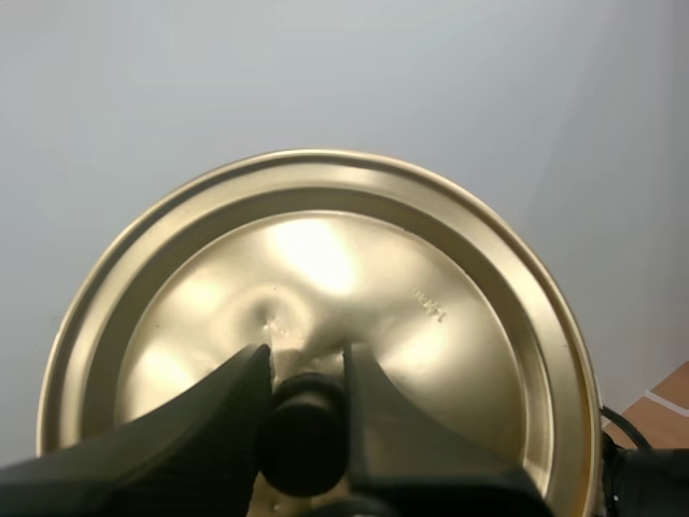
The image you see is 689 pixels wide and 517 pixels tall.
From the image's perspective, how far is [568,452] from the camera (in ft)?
0.42

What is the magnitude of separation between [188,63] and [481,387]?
0.40 m

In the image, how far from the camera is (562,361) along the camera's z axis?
0.428 feet

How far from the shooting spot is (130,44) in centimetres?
38.3

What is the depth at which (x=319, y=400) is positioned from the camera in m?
0.11

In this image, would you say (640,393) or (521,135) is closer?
(521,135)

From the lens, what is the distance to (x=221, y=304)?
144 millimetres

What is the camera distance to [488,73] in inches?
19.07

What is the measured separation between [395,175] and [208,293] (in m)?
0.08

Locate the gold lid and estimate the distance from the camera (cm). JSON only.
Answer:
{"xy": [432, 311], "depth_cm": 14.1}

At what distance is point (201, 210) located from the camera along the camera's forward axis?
0.14 meters

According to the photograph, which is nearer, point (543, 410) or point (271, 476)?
point (271, 476)

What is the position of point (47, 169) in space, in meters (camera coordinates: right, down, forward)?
(-0.278, -0.080, 0.379)

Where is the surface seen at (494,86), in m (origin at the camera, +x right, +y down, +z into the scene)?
(0.167, -0.201, 0.489)

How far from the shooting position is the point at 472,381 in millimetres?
138

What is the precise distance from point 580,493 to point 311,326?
0.10 meters

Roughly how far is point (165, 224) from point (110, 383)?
0.06 m

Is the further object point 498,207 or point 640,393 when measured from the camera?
point 640,393
